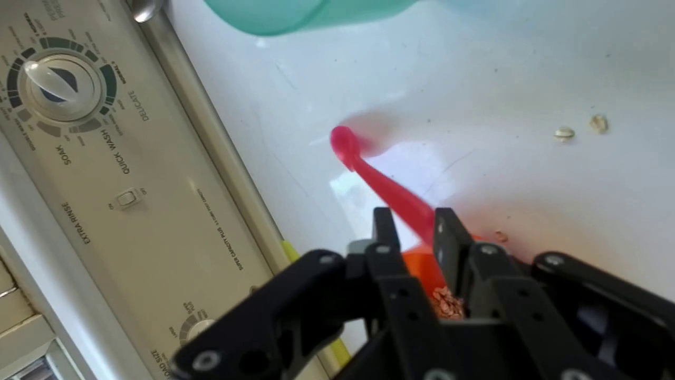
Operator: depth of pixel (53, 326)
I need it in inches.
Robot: 14.9 inches
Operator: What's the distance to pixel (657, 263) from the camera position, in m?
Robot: 0.215 meters
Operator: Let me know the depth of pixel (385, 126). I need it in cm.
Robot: 28.6 centimeters
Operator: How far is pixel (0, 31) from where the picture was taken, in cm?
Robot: 35.8 centimeters
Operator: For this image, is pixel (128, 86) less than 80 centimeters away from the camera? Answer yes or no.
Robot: yes
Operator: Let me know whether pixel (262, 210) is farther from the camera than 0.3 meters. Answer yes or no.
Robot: yes
